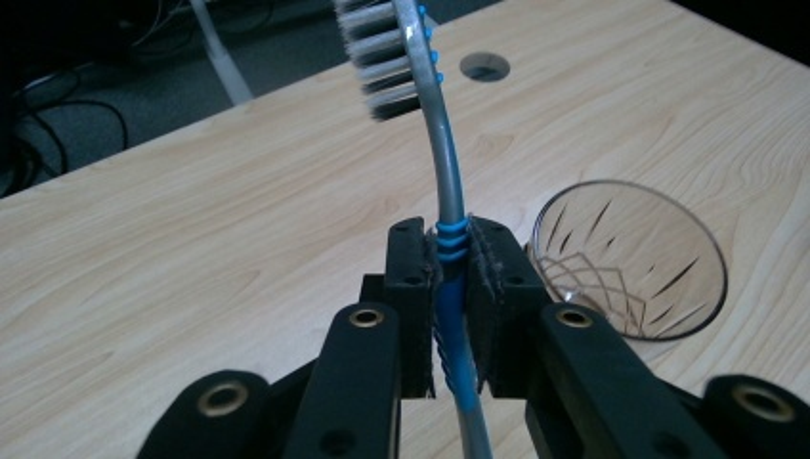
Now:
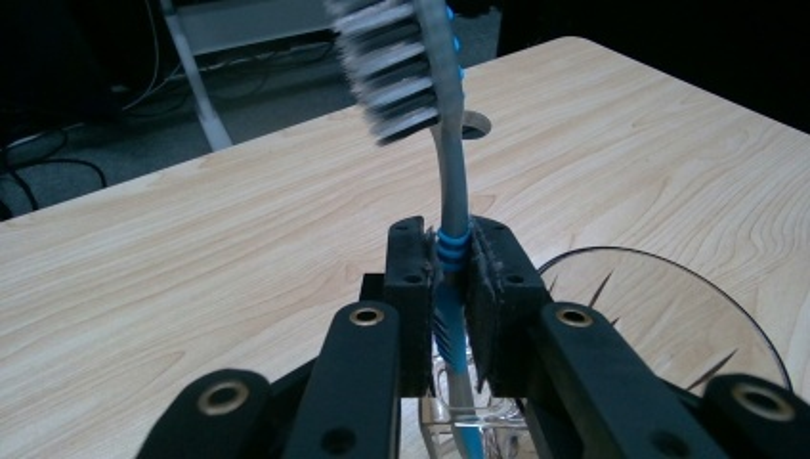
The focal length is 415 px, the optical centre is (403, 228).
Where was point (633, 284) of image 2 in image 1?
[626, 210]
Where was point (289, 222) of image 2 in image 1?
[332, 162]
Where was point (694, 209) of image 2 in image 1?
[693, 146]
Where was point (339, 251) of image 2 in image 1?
[378, 187]
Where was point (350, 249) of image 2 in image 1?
[388, 185]
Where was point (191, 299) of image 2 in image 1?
[259, 229]
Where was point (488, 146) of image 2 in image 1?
[507, 88]
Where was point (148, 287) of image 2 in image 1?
[220, 220]
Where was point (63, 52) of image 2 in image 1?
out of view
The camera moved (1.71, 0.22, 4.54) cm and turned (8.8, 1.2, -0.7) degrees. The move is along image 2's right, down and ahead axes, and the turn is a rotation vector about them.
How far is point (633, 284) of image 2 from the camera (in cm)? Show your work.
Same point in image 1: (626, 210)
Lens distortion: small
Corrected for the turn = (626, 210) rotated by (-8.8, -1.2, 0.7) degrees = (616, 276)
Disparity in x = 616 - 633 = -17 px
Pixels from centre = 616 - 403 = 213 px
Depth = (focal length × move right - pixels from centre × move ahead) / disparity = (415 × 1.71 - 213 × 4.54) / (-17) = (709.65 - 967.02) / (-17) = -257.37 / (-17) = 15.1 cm
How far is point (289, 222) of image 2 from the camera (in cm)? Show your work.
Same point in image 1: (332, 162)
Lens distortion: small
Corrected for the turn = (332, 162) rotated by (-8.8, -1.2, 0.7) degrees = (324, 225)
Disparity in x = 324 - 289 = 35 px
Pixels from centre = 324 - 403 = -79 px
Depth = (focal length × move right - pixels from centre × move ahead) / disparity = (415 × 1.71 - (-79) × 4.54) / 35 = (709.65 - (-358.66)) / 35 = 1068.31 / 35 = 30.5 cm
